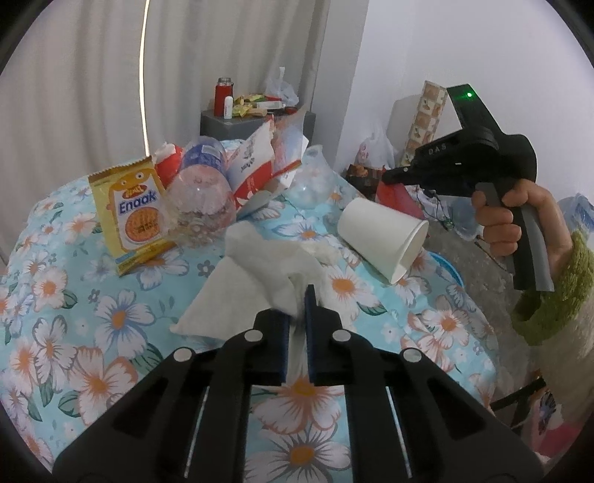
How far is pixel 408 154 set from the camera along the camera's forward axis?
4.276 ft

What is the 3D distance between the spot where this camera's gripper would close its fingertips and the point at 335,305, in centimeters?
6.8

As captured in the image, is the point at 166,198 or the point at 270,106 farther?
the point at 270,106

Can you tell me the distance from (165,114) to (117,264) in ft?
3.046

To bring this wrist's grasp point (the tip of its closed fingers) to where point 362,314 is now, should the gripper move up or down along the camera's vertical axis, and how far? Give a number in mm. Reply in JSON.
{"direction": "down", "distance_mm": 32}

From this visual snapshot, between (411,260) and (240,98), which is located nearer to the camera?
(411,260)

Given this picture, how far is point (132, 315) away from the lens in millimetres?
145

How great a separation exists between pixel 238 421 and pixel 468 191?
11.46 inches

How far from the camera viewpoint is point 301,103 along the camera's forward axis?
1.318 meters

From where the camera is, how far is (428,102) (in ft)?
3.404

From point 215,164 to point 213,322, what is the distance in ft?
0.493

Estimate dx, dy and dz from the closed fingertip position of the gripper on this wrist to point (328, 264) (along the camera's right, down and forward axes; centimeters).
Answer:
(2.9, -0.8, 8.9)

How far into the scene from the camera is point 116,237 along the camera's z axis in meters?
0.173

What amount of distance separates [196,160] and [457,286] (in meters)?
0.337

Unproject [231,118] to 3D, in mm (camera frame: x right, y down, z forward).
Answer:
(-299, -525, 886)

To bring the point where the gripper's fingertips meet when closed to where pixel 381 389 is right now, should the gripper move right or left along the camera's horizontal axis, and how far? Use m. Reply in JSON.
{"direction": "right", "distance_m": 0.024}

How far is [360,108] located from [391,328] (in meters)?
1.347

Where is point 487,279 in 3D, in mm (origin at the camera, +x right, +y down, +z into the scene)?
(1057, 235, 935)

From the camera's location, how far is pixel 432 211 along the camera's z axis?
4.025 feet

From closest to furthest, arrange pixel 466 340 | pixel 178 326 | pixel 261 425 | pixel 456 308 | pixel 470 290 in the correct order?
pixel 261 425 < pixel 178 326 < pixel 466 340 < pixel 456 308 < pixel 470 290

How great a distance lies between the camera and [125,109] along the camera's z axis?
62.6 cm

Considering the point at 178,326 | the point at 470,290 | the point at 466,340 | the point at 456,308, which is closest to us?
the point at 178,326

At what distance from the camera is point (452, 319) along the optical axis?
19.7 cm

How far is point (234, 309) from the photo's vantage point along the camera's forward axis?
0.162 meters

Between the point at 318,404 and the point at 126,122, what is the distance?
1.089m

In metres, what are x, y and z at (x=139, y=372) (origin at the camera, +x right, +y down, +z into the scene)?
(-0.116, 0.098, 0.113)

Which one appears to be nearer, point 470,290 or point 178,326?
point 178,326
